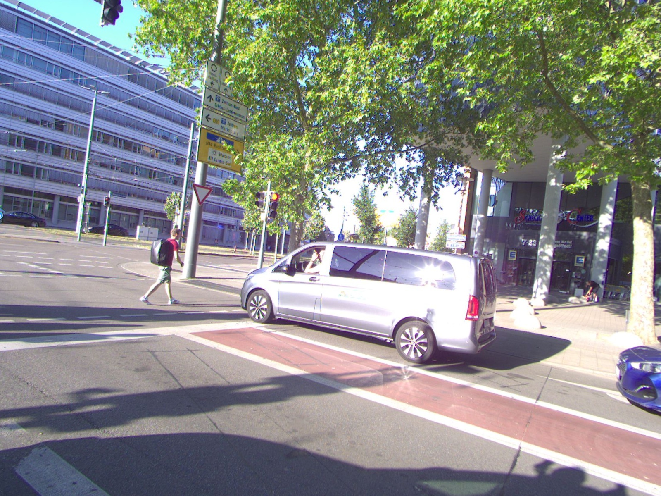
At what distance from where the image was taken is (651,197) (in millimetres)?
11747

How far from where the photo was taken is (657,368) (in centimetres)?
532

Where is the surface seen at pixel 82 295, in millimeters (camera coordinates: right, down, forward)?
(-5548, 1025, 9157)

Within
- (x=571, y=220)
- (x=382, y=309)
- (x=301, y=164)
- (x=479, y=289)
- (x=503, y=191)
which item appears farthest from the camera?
(x=503, y=191)

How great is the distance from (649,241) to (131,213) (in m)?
66.7

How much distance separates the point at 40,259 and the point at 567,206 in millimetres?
38024

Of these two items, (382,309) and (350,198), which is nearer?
(382,309)

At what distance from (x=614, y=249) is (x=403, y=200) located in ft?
76.0

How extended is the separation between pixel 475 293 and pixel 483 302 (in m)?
0.28

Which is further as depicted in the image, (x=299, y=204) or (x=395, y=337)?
(x=299, y=204)

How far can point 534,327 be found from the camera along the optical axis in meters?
12.5

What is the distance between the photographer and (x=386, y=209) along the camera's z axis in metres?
50.3

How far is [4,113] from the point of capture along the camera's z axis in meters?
50.1

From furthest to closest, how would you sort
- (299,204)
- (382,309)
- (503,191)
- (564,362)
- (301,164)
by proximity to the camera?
(503,191)
(299,204)
(301,164)
(564,362)
(382,309)

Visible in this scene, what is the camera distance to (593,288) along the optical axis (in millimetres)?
26912

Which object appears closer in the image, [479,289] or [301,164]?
[479,289]

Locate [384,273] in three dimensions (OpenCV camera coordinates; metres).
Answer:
(0.96, 0.43, 7.20)

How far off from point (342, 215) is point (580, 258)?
1166 inches

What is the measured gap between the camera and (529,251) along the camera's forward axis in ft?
123

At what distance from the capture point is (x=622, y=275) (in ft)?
109

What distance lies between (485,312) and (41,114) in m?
63.4

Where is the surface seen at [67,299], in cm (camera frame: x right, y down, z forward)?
(-538, 102, 837)

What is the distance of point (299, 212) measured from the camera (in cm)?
1804
